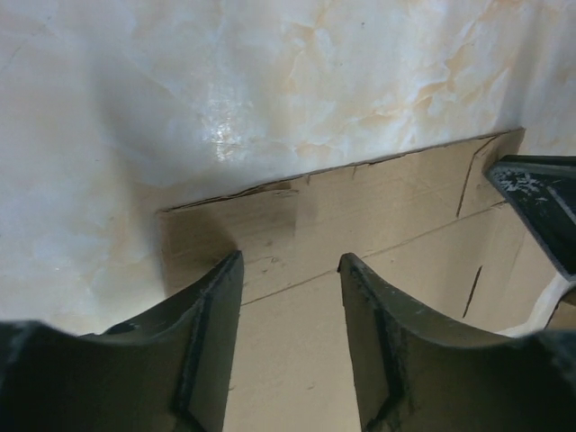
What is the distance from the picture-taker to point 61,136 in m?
0.101

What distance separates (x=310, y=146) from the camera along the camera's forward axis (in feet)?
0.493

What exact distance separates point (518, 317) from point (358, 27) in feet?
1.413

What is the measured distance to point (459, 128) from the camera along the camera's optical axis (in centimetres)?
20.1

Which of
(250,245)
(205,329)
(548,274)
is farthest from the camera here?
(548,274)

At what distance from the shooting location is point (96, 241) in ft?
0.390

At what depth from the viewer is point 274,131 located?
0.452ft

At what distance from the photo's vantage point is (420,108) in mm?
177

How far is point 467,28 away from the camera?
17.1cm

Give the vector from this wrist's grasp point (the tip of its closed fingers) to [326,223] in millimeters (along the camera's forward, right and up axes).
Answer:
(26, 16, 16)

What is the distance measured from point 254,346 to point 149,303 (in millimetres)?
67

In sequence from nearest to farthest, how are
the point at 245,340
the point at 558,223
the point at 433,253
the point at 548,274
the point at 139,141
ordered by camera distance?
the point at 139,141, the point at 245,340, the point at 558,223, the point at 433,253, the point at 548,274

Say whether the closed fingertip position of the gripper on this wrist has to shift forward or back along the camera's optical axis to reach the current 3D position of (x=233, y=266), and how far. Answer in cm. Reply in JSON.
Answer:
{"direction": "back", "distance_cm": 2.2}

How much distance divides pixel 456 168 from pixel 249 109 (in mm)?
147

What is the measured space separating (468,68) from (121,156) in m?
0.174

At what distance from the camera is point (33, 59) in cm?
9.1

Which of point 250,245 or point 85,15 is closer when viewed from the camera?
point 85,15

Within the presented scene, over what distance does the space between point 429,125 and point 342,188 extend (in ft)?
0.203

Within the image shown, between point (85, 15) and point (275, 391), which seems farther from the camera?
point (275, 391)

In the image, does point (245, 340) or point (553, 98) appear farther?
point (553, 98)

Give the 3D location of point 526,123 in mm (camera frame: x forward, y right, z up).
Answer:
(241, 162, 64)

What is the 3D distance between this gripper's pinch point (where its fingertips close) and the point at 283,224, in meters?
0.020

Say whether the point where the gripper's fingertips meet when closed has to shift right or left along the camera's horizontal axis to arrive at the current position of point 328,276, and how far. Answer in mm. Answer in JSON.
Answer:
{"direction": "right", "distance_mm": 19}

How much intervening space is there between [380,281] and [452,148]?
0.432ft

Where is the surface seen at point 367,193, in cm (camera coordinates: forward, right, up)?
(18.2, 3.9, 1.2)

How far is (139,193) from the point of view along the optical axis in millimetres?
120

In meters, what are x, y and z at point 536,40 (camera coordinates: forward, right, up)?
(0.205, 0.144, 0.104)
